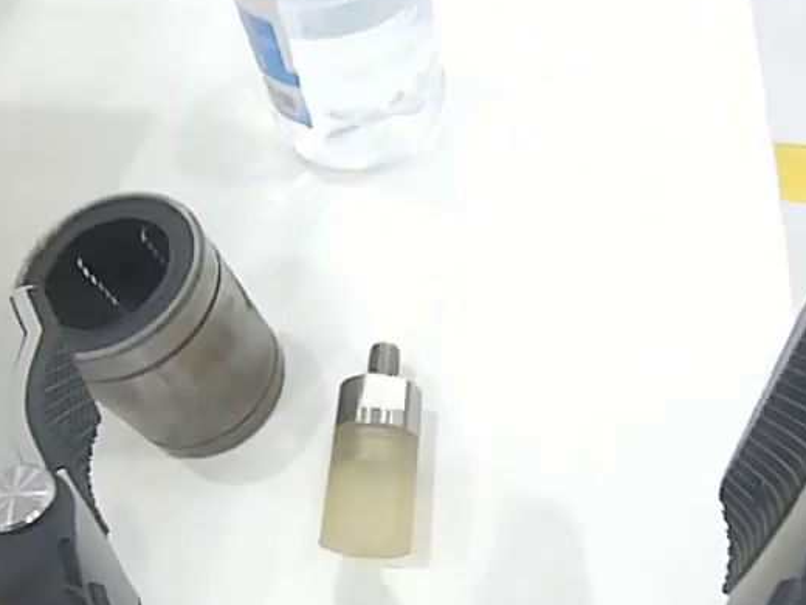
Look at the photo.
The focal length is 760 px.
Input: Does the plug at (378, 466) fit in 4 centimetres of space side to side? Yes or no?
Output: yes
Input: How long does the plug at (378, 466) measure from end to end? No need to be exact. Say it as you would aloud.
Output: six centimetres
Input: how far between the plug at (378, 466) and the counter at (597, 2)
No need to be exact. Say it as you would aloud.
Output: twenty-two centimetres
Input: camera to the plug at (378, 466) distance pls
No need to be exact. Say it as you would aloud.
Output: twenty-one centimetres
